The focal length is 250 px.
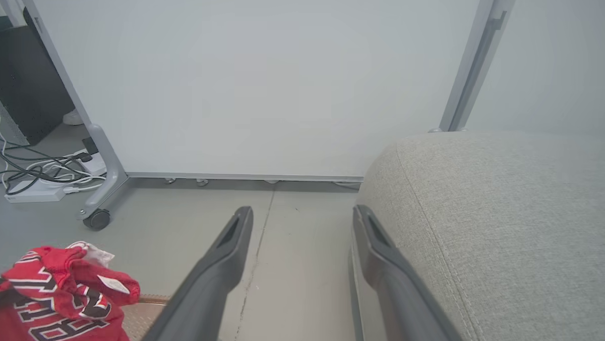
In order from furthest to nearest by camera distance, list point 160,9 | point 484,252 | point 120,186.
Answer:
point 120,186
point 160,9
point 484,252

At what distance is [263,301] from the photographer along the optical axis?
19.99 inches

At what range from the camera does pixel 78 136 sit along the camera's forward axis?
1.158 meters

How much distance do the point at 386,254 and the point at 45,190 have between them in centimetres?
111.6

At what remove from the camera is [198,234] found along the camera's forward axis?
0.654 metres

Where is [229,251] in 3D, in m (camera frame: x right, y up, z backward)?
(-0.023, -0.026, -0.078)

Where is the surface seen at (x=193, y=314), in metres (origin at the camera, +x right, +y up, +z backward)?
(-0.027, -0.036, -0.060)

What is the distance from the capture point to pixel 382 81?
1.903 ft

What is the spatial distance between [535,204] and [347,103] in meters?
0.448

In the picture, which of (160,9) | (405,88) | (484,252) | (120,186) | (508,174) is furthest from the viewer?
(120,186)

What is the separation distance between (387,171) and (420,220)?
0.360 feet

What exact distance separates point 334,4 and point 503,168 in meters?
0.423

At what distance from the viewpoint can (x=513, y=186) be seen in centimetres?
24.9

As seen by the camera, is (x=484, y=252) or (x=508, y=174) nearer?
(x=484, y=252)

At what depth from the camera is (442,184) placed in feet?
0.901

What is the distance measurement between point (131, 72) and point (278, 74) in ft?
1.146

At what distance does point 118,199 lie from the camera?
765 millimetres

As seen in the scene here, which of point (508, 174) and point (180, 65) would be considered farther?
point (180, 65)

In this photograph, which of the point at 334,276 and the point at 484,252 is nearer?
the point at 484,252

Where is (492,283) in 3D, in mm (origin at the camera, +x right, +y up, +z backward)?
(139, -82, -180)

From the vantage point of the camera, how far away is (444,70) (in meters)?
0.564

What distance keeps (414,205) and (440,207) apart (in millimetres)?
28

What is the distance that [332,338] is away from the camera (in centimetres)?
45.2
